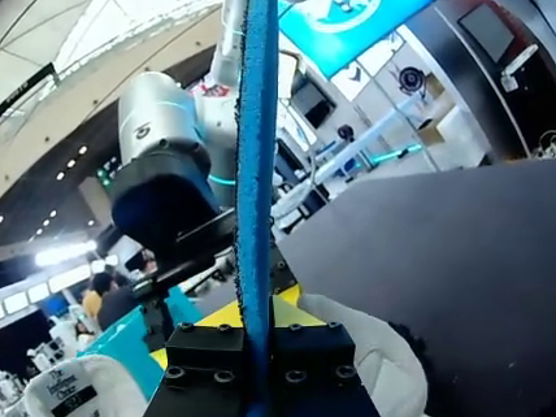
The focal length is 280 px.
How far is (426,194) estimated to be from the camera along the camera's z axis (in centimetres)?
43.3

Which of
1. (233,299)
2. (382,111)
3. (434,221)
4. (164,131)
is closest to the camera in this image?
(164,131)

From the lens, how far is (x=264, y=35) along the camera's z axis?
0.070 metres

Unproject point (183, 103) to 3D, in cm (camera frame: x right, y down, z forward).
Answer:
(-11.5, -12.9, 30.5)

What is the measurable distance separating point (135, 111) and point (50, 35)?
6017 millimetres

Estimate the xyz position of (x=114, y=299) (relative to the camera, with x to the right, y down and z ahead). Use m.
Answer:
(-1.117, 0.652, 1.595)

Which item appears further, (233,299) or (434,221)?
(233,299)

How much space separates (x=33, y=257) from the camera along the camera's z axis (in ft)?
15.169

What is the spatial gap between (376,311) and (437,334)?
9.7cm

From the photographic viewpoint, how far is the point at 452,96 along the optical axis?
148.5 cm

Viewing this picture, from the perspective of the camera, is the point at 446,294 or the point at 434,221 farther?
the point at 434,221

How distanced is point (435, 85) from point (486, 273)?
2.956 meters

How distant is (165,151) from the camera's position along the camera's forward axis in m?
0.233

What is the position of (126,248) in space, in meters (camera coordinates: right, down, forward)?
(-3.835, 1.080, 6.216)

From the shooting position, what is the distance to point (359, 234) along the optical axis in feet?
1.708

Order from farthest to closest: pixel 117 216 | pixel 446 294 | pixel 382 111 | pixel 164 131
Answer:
pixel 382 111
pixel 164 131
pixel 446 294
pixel 117 216

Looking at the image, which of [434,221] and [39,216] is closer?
[434,221]

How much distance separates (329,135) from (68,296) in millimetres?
6868

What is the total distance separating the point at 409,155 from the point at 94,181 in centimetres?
690.7

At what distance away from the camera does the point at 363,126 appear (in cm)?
459.9

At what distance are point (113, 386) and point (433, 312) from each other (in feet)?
0.827

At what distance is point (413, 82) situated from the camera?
246.5 cm

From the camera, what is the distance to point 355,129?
4.732 m
